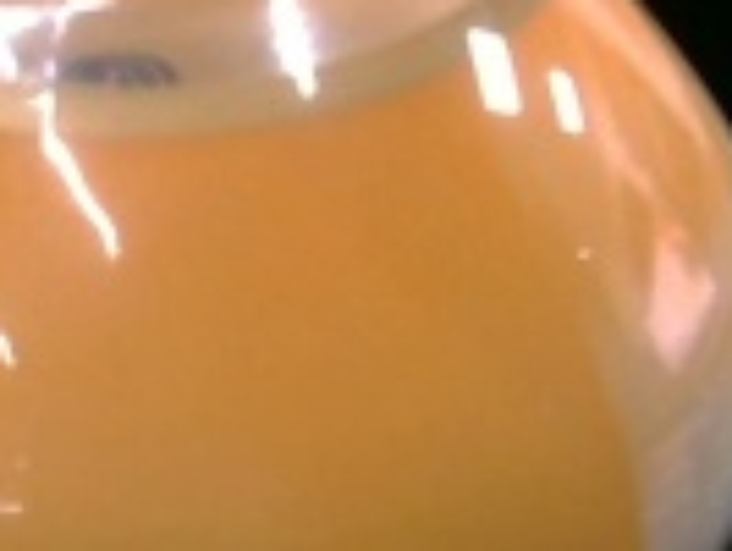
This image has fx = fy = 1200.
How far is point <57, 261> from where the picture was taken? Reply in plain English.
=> The distance between the lens and point <57, 261> is 5.2 cm.
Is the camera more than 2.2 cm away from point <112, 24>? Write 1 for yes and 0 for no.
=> 1
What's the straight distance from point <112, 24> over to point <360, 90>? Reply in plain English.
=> The direct distance between point <112, 24> and point <360, 90> works out to 1.1 cm.
